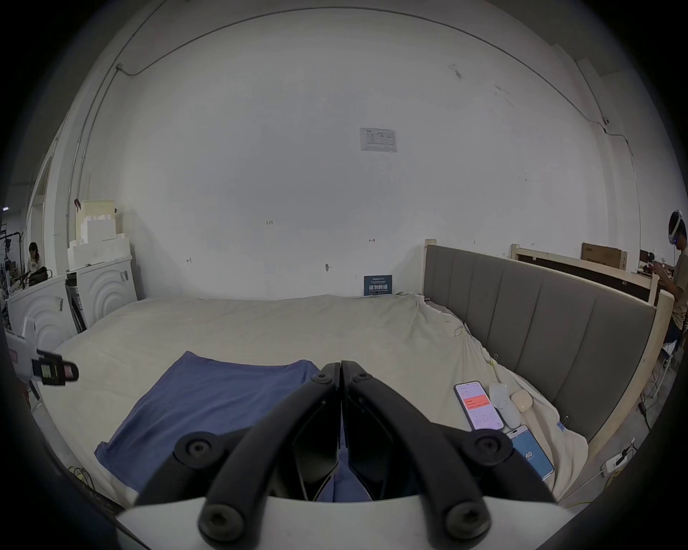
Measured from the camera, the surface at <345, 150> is 1.07 m away.
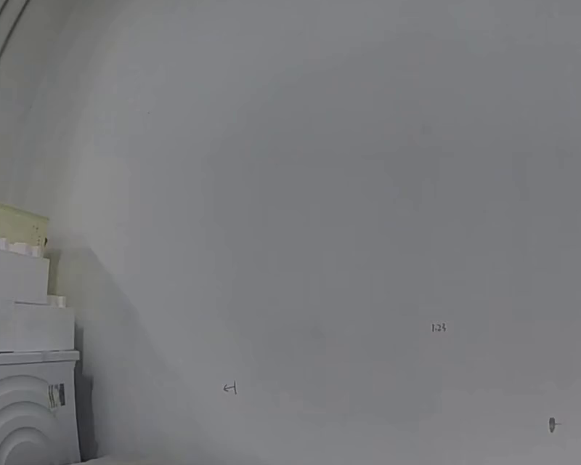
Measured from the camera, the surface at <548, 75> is 1.16 m away.
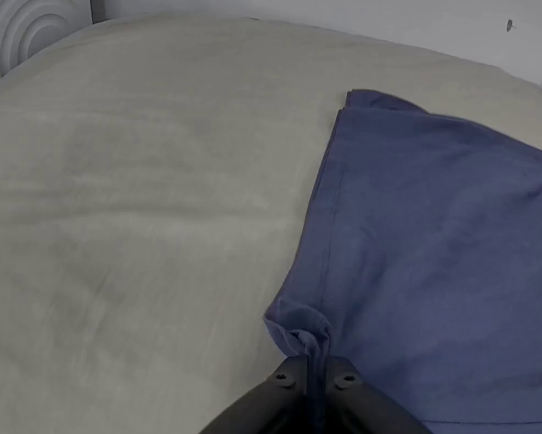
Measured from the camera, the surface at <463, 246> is 0.23 m away.
